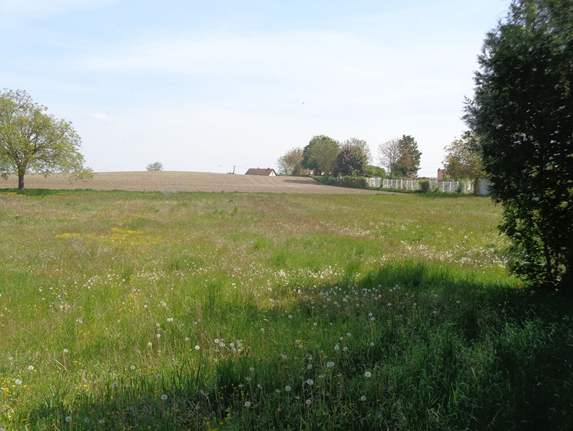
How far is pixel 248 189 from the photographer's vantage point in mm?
70938

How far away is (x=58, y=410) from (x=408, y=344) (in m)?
3.69

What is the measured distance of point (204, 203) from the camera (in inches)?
1257

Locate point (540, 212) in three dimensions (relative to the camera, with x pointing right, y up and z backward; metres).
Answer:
(4.15, 0.06, -6.59)

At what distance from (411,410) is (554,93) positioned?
5126 millimetres

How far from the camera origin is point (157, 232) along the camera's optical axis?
1617cm

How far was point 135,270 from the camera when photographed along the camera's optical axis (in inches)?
370

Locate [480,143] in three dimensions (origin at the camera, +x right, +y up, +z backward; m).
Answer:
(3.44, 1.28, -7.14)

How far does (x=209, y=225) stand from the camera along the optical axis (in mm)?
18250

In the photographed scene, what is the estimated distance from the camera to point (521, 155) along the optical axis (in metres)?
6.28

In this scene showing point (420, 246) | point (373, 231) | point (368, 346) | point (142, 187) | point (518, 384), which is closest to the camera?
point (518, 384)

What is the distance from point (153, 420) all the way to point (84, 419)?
0.58 metres

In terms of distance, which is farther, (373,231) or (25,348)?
(373,231)

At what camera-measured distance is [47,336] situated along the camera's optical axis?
5.54m

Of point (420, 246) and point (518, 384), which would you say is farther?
point (420, 246)

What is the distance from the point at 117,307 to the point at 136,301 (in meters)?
0.32

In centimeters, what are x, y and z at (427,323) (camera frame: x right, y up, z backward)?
(183, -139, -521)

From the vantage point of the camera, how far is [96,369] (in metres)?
4.58

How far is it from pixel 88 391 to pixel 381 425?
276cm

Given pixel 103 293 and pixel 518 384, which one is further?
pixel 103 293

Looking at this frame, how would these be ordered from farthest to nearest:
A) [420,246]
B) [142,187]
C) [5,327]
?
[142,187] > [420,246] > [5,327]

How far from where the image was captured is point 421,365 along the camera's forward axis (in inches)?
164

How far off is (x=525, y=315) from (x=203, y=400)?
4.60 m
